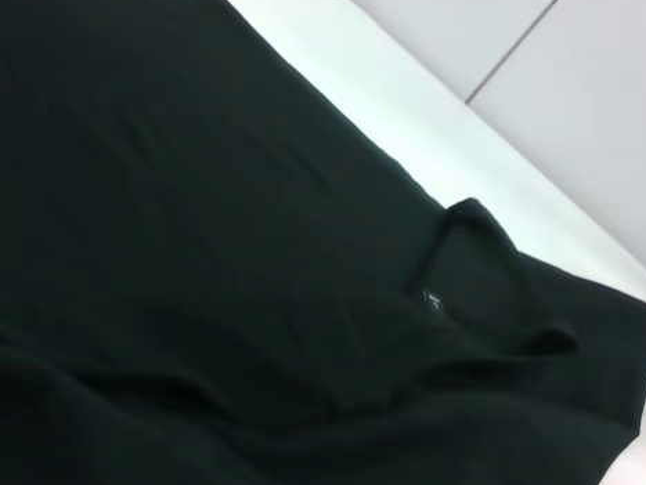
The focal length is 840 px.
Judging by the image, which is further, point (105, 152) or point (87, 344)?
point (105, 152)

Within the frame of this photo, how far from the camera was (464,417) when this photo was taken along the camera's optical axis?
0.41 metres

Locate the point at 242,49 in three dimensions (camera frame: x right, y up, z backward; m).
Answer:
(-0.058, 0.140, -0.608)

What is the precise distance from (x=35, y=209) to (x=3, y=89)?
0.08m

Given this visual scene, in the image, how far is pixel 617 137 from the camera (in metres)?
0.91

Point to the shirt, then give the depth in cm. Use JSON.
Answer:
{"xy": [151, 275], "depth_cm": 35.2}

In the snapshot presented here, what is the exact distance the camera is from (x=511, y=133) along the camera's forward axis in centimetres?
95.2

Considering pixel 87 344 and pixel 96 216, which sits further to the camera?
pixel 96 216

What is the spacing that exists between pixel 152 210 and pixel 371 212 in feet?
0.61

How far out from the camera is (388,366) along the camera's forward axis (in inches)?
16.19

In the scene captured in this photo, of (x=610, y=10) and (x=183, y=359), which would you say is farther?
(x=610, y=10)

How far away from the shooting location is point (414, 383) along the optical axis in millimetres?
414

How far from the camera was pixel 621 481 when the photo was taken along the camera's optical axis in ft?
1.60

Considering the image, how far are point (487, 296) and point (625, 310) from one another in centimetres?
15.2

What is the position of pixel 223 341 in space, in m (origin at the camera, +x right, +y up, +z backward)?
(-0.041, -0.042, -0.349)

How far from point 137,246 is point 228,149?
0.446 feet

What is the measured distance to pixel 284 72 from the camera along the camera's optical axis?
0.62 meters

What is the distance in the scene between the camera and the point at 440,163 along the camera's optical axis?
0.73 m
